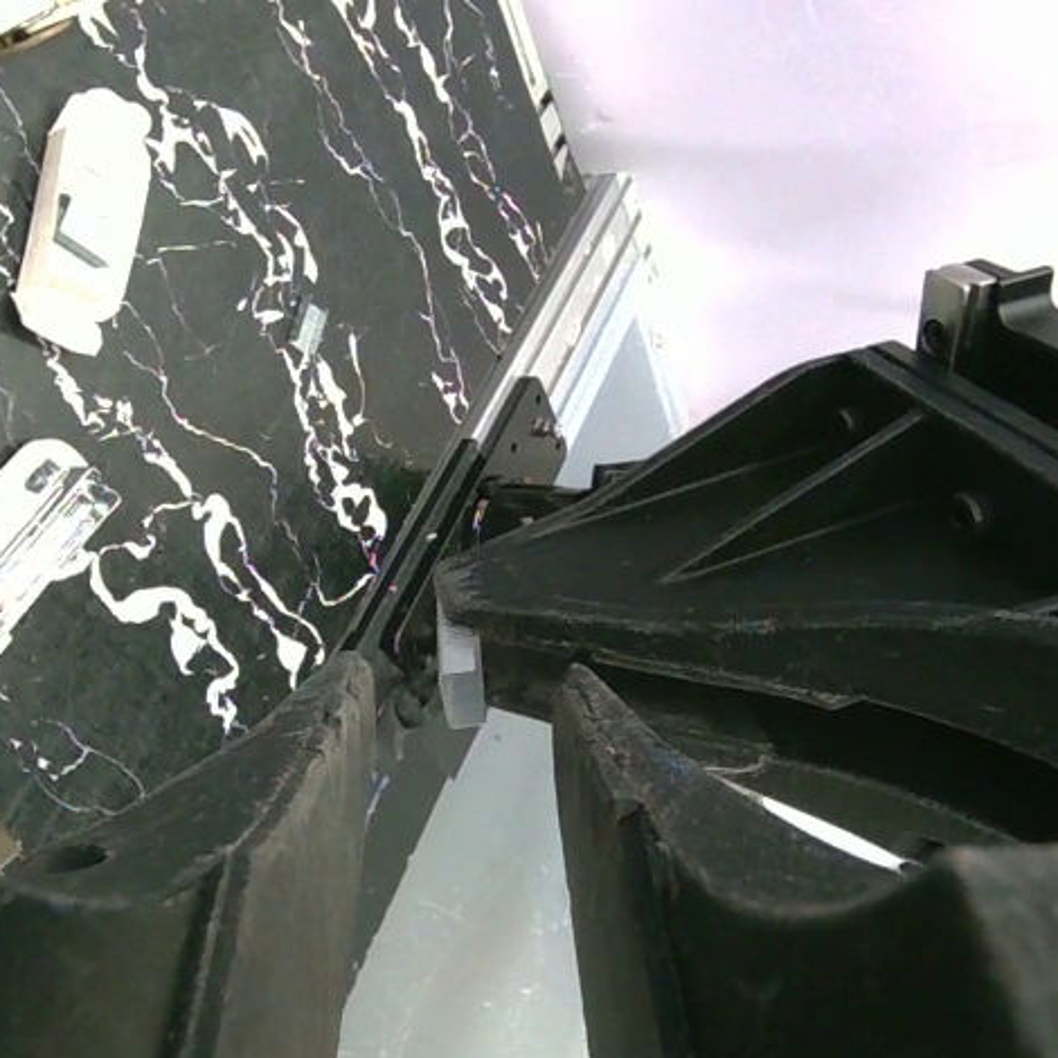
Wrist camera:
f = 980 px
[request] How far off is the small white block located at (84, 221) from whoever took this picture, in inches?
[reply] 12.0 in
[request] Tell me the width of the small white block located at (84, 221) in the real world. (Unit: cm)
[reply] 3.3 cm
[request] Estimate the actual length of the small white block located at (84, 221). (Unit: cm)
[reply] 8.2 cm
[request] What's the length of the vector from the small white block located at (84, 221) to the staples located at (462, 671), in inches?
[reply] 8.9 in
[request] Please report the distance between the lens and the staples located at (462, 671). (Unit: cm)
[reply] 16.1 cm
